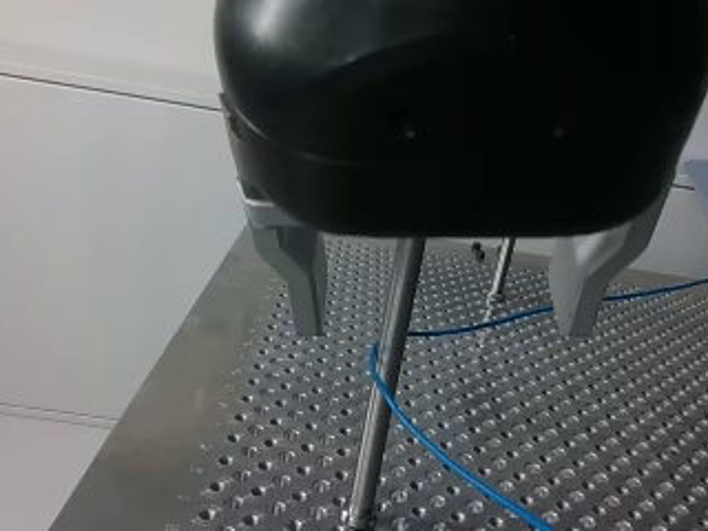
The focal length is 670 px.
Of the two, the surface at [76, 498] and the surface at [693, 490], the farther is the surface at [693, 490].
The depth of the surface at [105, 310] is 133.7 cm.
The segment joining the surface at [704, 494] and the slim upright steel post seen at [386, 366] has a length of 23.1 cm.
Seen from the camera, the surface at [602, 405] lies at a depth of 46.0 cm.
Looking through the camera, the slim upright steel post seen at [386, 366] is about 28.7 cm away.
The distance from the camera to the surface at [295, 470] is 34.9 cm.
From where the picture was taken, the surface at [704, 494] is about 38.0 cm away.
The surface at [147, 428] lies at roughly 36.6 cm from the camera.
